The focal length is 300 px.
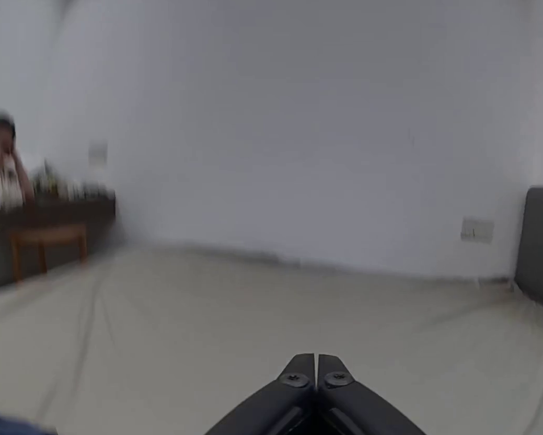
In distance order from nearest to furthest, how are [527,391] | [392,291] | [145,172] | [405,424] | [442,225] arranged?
1. [405,424]
2. [527,391]
3. [392,291]
4. [442,225]
5. [145,172]

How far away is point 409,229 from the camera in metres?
1.306

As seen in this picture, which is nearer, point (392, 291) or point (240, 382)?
point (240, 382)

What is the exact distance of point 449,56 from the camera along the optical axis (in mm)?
1163

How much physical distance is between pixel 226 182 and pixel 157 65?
842 mm

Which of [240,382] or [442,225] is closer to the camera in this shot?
[240,382]

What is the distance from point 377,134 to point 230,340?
1096mm

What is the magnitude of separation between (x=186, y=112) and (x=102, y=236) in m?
0.949

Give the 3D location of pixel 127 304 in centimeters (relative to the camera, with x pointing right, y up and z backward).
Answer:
(-45.5, -26.3, -84.7)

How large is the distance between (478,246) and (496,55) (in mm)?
1024

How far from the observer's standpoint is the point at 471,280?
1.234 metres

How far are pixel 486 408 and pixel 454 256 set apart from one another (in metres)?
1.005

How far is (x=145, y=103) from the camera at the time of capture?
1.585 metres

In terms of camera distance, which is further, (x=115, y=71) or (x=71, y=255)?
(x=115, y=71)

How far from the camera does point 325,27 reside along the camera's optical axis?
51.20 inches

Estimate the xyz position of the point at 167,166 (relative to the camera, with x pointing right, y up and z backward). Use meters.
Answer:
(-0.577, 0.281, -1.581)

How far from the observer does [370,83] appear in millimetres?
1283

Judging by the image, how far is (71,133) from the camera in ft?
5.768

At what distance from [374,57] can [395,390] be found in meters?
1.393

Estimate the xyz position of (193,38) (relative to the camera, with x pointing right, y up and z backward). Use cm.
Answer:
(-47.6, 100.5, -147.7)

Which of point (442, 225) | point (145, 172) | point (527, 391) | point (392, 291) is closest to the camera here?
point (527, 391)

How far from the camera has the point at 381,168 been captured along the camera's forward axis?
51.65 inches

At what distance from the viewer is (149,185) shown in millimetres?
1621
